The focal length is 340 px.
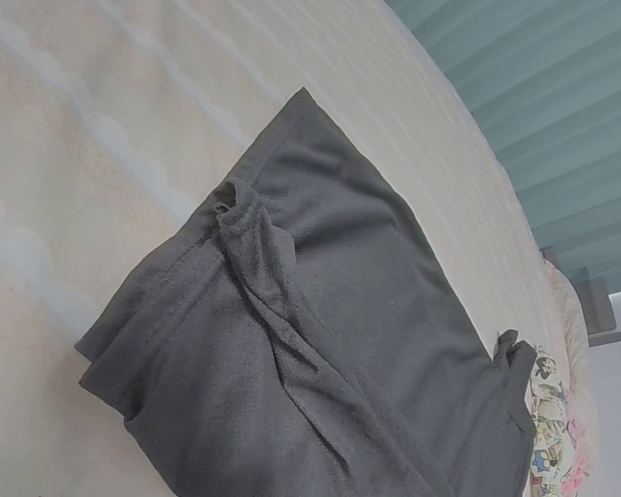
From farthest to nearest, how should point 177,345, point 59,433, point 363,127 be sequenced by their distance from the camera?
point 363,127 → point 177,345 → point 59,433

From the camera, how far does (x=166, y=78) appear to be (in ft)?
0.653

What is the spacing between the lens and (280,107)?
27.5 centimetres

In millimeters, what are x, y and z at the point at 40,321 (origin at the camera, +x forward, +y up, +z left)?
(94, -22, 96)

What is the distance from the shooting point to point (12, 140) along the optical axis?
0.369ft

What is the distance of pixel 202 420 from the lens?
0.121m

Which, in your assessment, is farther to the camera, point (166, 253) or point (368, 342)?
point (368, 342)

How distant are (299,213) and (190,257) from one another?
3.51 inches

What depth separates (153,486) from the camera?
99 mm

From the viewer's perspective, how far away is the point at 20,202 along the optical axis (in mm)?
106

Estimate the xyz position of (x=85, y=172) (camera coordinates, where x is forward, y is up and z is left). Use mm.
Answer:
(134, 40, 97)

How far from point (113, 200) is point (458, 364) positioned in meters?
0.337

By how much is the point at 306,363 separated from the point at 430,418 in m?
0.158

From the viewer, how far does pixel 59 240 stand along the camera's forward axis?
0.112m

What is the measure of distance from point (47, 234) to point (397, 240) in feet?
0.885

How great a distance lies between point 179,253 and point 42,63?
0.130 meters

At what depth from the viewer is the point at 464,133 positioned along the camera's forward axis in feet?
2.938

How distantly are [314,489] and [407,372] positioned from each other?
132mm

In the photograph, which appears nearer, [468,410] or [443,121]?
[468,410]

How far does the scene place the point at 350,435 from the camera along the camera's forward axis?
18.3cm

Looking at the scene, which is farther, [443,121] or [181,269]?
[443,121]

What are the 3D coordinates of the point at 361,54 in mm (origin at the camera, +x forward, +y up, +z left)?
(525, 297, -91)

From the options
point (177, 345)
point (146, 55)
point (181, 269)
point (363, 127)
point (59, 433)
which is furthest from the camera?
point (363, 127)
